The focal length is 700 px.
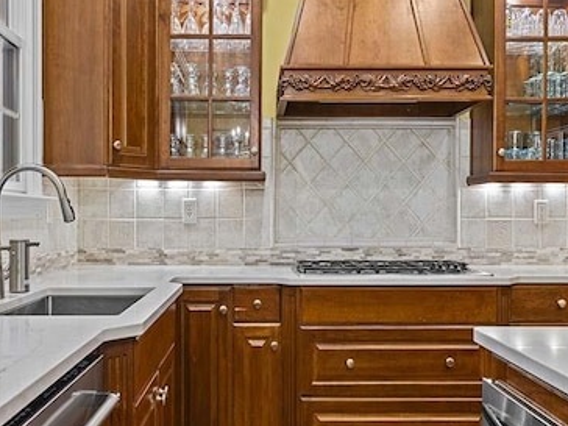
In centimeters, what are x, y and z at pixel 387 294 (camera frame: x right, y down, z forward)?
(44, 35, 302)

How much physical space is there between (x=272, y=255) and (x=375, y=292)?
81cm

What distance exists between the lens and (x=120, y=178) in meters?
3.27

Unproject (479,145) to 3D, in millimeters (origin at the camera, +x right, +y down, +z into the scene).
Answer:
(981, -335, 3582)

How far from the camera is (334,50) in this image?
3125mm

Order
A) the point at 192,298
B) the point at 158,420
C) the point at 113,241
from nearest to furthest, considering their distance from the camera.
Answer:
the point at 158,420, the point at 192,298, the point at 113,241

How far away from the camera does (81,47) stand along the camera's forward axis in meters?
3.11

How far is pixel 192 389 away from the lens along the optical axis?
118 inches

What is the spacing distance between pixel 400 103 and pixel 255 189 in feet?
2.83

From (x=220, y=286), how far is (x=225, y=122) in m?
0.85

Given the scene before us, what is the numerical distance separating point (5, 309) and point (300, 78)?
1.60 meters

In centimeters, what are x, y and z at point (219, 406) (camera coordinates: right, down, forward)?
(-28, 84, 301)

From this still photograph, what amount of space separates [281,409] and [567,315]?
4.31 feet

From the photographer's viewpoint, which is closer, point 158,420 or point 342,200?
point 158,420

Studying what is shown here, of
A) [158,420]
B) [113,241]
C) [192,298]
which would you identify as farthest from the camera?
[113,241]

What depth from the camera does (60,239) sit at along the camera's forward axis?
3.28 m

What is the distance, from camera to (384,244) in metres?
3.72

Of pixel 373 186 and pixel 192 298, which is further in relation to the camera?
pixel 373 186

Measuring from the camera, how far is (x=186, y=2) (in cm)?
339

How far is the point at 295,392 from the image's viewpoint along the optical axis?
3.00 metres

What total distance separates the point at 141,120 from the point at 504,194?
1.91 meters

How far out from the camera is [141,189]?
3.61 metres

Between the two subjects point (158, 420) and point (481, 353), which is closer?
point (158, 420)
